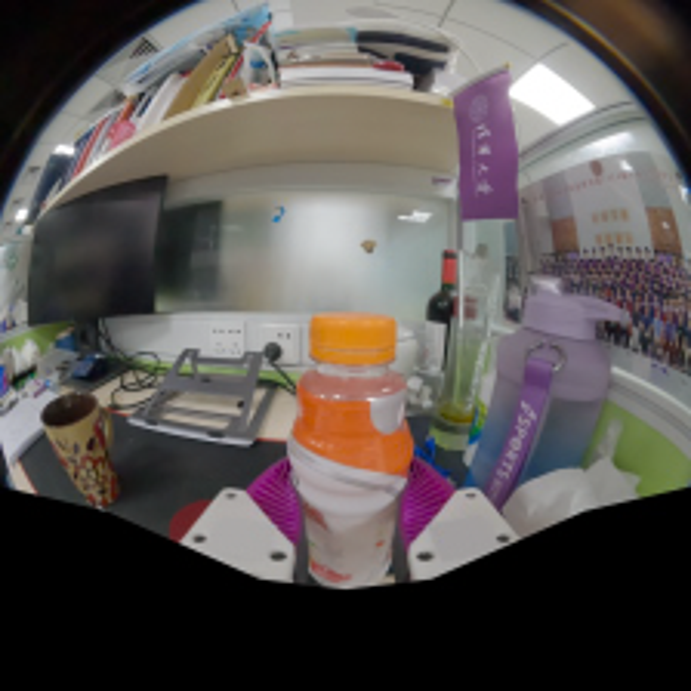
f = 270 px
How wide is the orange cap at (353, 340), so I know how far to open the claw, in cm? Approximately 1.7 cm
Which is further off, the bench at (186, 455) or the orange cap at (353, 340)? The bench
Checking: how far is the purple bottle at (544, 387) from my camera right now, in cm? Approximately 12.8 cm
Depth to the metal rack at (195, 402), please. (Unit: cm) Approximately 42.6 cm
